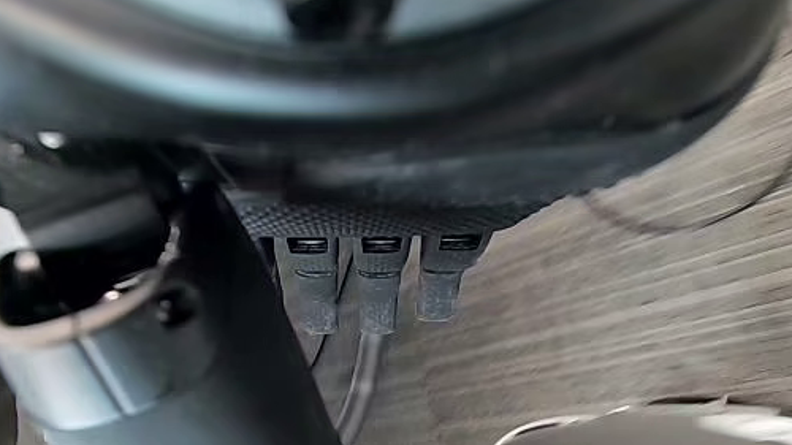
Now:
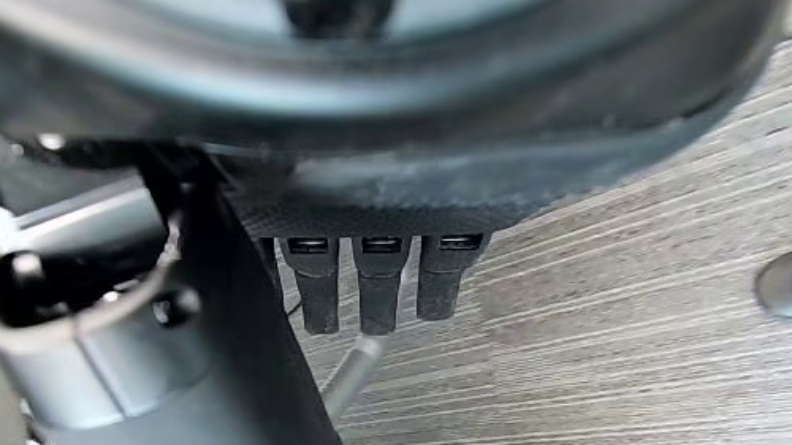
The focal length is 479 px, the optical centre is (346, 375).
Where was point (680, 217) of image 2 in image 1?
[577, 361]
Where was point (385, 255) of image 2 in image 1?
on the gripper
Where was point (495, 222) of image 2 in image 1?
on the gripper
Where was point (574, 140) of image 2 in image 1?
on the gripper
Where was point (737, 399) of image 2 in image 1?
out of view
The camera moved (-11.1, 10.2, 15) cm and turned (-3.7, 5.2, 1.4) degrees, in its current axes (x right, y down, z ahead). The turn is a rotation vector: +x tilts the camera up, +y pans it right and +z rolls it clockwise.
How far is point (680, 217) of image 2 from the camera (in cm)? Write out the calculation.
In image 1: (577, 361)
Lens distortion: small
Without the rotation = (577, 361) rotated by (3.7, -5.2, -1.4) degrees = (526, 326)
Shift in x = 526 − 680 = -154 px
Pixels from centre = 526 − 346 = 180 px
Depth = (focal length × move right − pixels from centre × move ahead) / shift = (479 × (-11.1) − 180 × 15) / (-154) = (-5316.9 − 2700) / (-154) = -8016.9 / (-154) = 52.1 cm
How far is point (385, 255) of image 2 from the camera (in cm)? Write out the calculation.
In image 1: it moves with the camera, so can't triangulate
Depth by eye ≈ 12.8 cm
